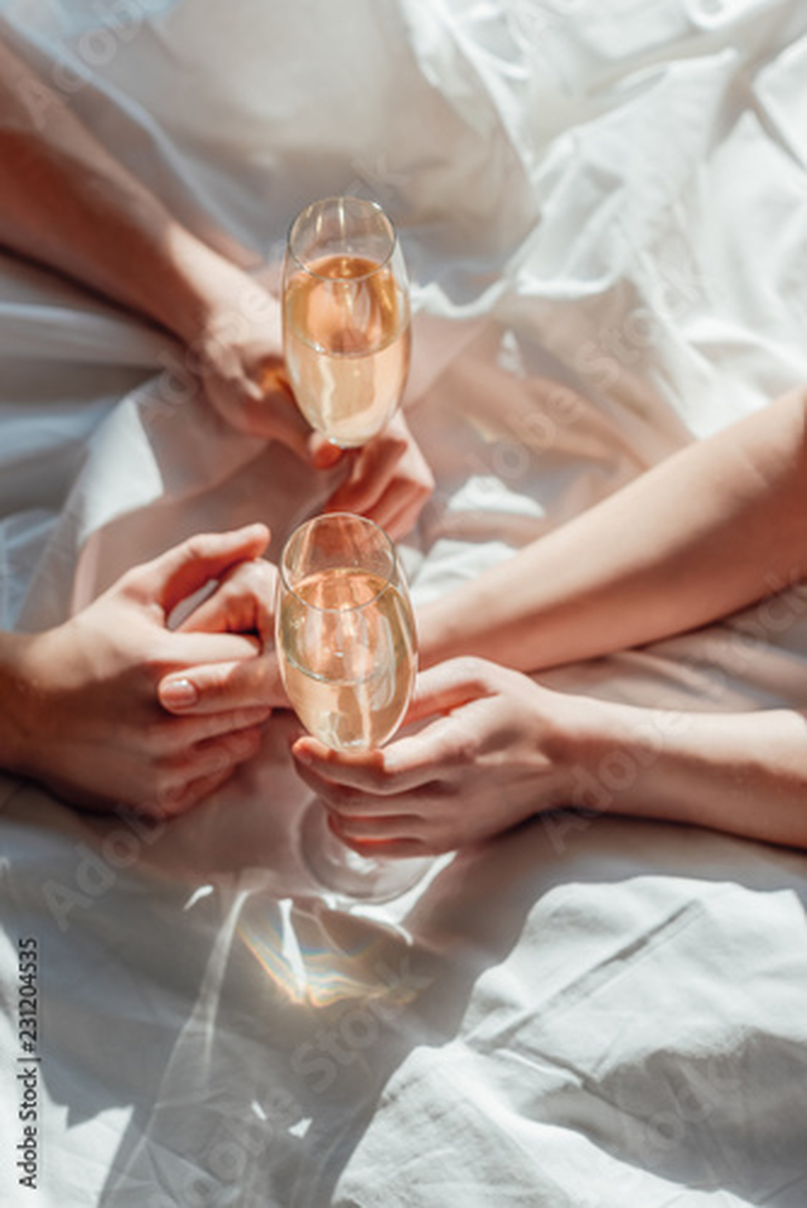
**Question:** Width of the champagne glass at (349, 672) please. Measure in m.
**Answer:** approximately 0.062m

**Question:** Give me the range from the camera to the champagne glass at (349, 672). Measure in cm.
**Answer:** approximately 99.2cm

